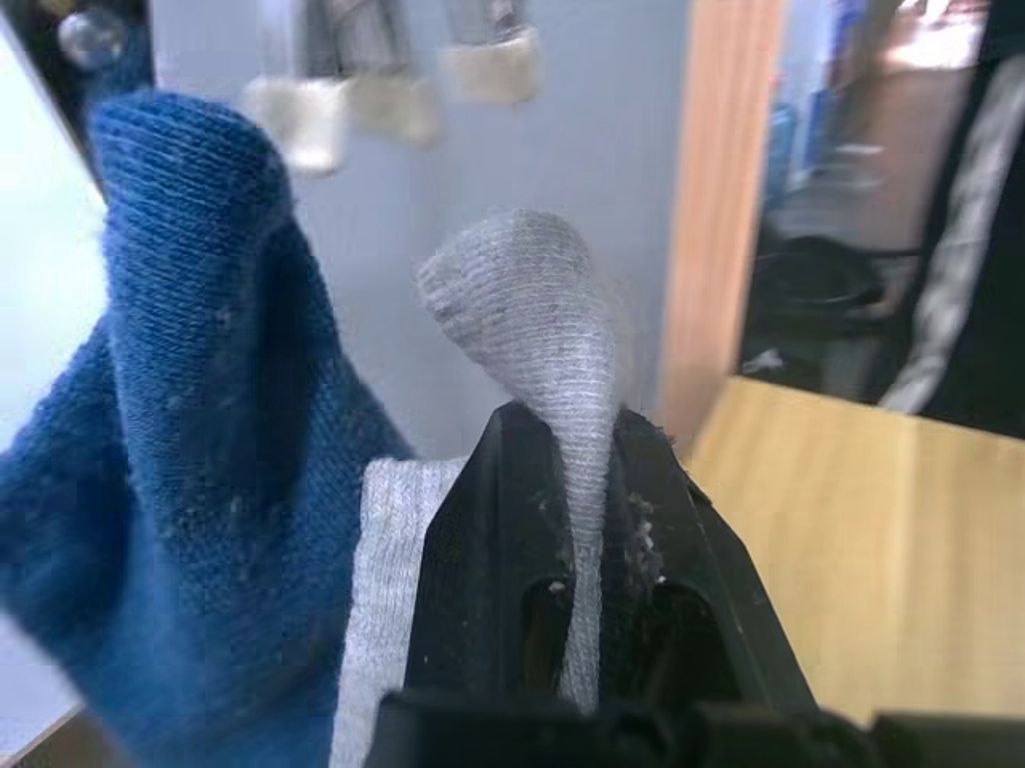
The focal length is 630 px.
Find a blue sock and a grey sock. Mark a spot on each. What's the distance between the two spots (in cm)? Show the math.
Blue sock: at (180, 484), depth ≈ 8.3 cm
Grey sock: at (510, 288), depth ≈ 8.3 cm
Offset across the image ≈ 5.1 cm
Depth offset = 8.3 − 8.3 = 0.0 cm
Total distance = √(offset across the image² + depth offset²) = √(5.1² + 0.0²) = 5.1 cm
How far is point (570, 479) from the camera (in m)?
0.076
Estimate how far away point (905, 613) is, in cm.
28.3
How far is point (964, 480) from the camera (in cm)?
34.5
